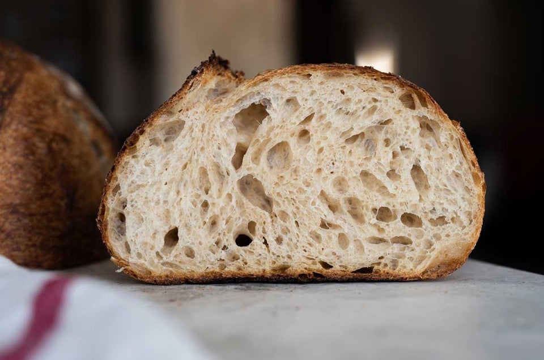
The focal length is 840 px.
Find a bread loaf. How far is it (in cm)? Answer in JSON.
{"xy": [293, 181], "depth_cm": 44.5}
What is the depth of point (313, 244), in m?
0.445
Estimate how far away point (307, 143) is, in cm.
44.8
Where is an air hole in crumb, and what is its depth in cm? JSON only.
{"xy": [249, 121], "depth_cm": 45.9}
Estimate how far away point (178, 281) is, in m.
0.451
